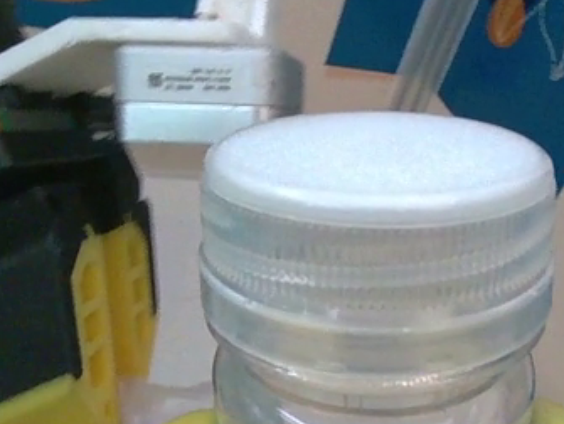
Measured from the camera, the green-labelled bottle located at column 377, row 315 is 6.0 centimeters away.
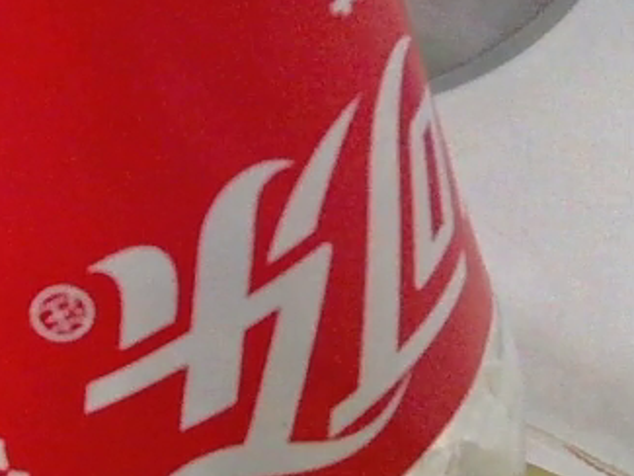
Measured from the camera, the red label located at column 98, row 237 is 4.9 centimeters away.
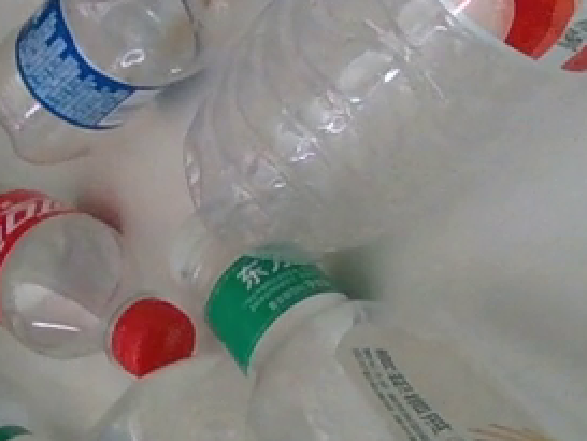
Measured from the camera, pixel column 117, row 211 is 39.6 centimeters away.
